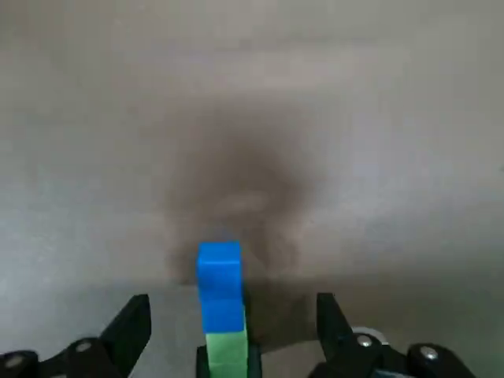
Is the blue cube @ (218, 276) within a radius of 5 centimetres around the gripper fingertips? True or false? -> true
